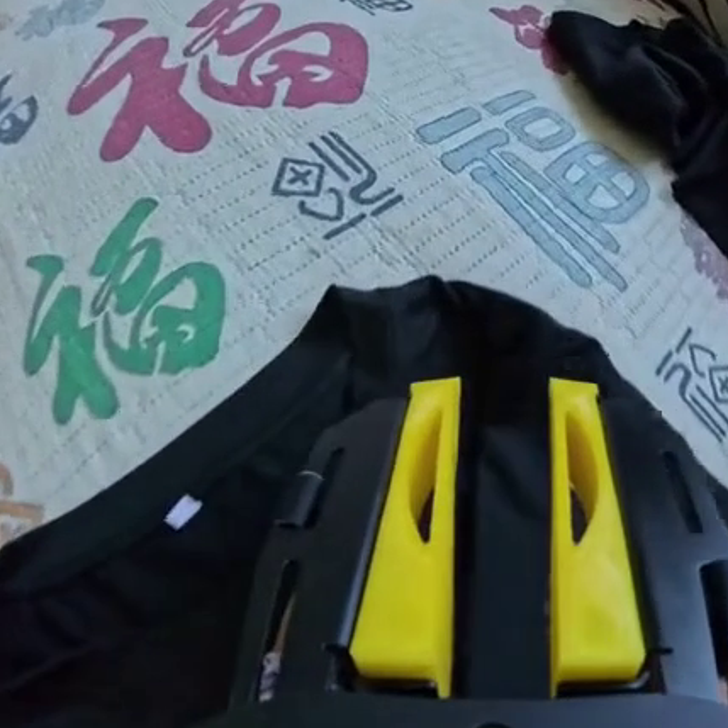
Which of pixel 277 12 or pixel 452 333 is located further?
pixel 277 12

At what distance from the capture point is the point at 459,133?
349 mm

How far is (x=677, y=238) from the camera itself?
1.111 ft

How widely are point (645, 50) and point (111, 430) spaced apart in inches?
22.53

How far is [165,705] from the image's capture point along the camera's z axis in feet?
0.61

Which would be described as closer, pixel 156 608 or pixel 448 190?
pixel 156 608

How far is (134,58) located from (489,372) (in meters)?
0.40

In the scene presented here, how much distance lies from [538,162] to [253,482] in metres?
0.31

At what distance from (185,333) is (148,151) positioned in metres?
0.15

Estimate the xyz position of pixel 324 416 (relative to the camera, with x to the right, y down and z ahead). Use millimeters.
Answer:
(-20, 26, 248)

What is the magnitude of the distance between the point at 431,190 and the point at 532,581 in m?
0.26

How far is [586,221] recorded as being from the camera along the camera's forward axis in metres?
0.33

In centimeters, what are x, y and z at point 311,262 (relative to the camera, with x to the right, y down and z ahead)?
(-3.3, -6.0, 28.8)

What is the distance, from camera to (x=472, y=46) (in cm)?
40.9

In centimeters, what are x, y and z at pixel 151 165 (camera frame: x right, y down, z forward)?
(-15.2, -13.2, 30.8)

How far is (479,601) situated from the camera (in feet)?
0.70

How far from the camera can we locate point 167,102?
1.096 feet

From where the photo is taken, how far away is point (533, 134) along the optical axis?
1.182ft

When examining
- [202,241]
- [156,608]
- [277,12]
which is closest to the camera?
[156,608]

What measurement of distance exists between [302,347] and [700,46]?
0.53 meters

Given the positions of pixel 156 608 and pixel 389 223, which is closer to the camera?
pixel 156 608

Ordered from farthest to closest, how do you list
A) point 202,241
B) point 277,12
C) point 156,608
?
point 277,12, point 202,241, point 156,608

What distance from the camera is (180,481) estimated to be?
0.746 feet
